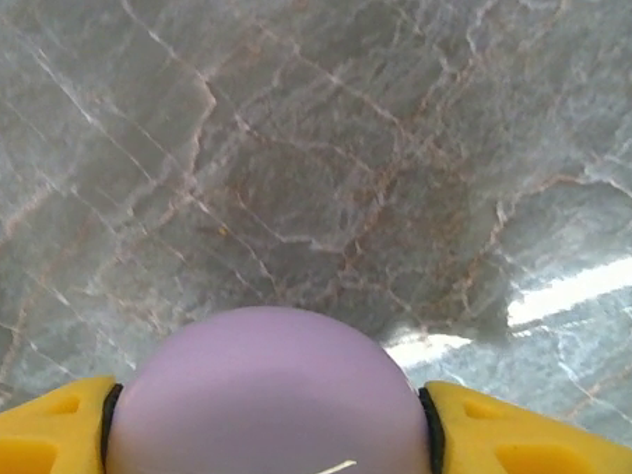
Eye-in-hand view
the depth at the spot at (249, 224)? Answer in cm. Return JSON.
=> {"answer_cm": 10.9}
the depth at the spot at (446, 378)? Answer in cm. Return JSON.
=> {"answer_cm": 11.5}
Which sits further from the lens, the spot at (436, 290) or the spot at (264, 325)? Return JSON.
=> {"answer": "spot at (436, 290)"}
